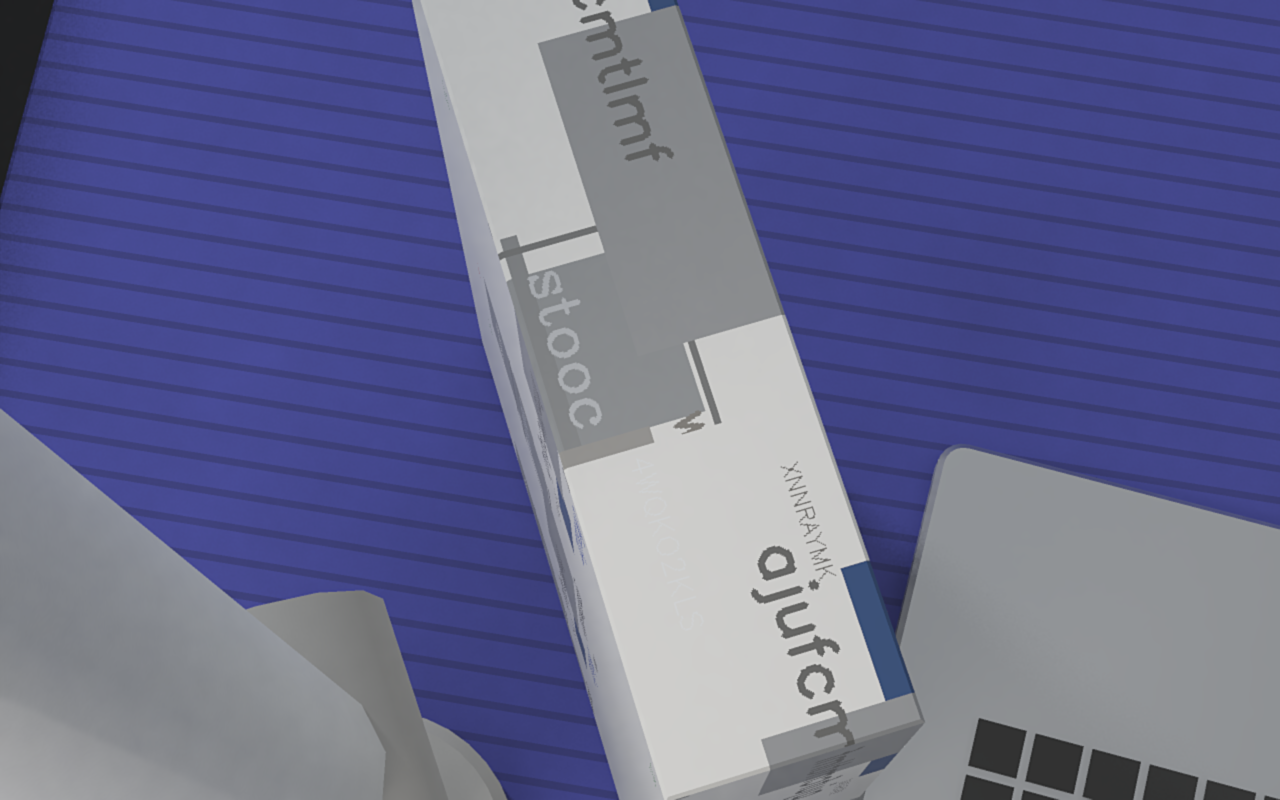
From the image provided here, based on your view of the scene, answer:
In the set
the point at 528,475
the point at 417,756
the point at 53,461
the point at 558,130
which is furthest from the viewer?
the point at 528,475

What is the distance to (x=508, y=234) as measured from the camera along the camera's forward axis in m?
0.447

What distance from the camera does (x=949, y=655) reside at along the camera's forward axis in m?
0.707

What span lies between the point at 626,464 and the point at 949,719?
30.2 centimetres

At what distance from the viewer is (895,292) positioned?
75.7 cm

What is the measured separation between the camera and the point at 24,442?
0.255 metres

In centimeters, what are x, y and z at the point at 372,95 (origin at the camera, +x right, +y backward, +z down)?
(-9.7, -77.8, -11.1)

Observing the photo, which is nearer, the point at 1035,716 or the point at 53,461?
the point at 53,461

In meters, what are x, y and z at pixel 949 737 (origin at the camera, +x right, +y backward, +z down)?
(0.101, -0.699, 0.110)

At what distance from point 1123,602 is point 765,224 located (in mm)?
182

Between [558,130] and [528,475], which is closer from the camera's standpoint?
[558,130]

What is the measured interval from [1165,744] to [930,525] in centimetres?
10.4

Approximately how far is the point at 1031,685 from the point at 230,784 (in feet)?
1.318

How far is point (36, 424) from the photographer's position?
741 mm

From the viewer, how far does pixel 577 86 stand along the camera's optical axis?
0.457 m

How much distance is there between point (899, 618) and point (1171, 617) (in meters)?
0.090

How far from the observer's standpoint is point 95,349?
2.458ft

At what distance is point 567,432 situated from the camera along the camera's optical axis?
1.425 feet

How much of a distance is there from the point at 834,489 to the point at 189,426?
367mm

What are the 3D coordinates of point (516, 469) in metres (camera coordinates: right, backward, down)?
(-0.043, -0.737, 0.024)

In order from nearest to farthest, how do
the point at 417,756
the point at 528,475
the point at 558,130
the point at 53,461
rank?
the point at 53,461 < the point at 558,130 < the point at 417,756 < the point at 528,475

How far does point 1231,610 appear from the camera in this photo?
0.711 metres
